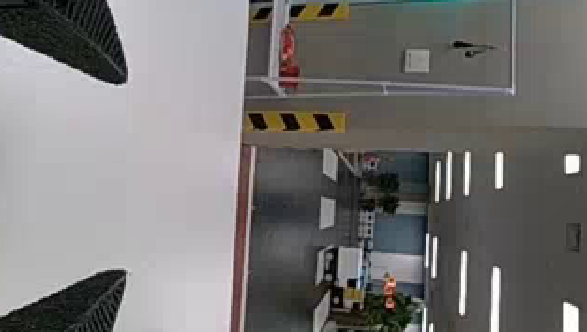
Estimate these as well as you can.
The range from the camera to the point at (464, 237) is 8.6 meters.
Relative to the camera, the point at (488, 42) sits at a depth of 2.1 meters.
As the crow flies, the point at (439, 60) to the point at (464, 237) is 7.4 meters.
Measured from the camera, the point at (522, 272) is 5.0 meters away.
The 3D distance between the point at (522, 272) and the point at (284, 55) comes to 4.5 meters.
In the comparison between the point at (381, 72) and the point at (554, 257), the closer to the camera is the point at (381, 72).
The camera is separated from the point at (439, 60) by 2.1 meters.
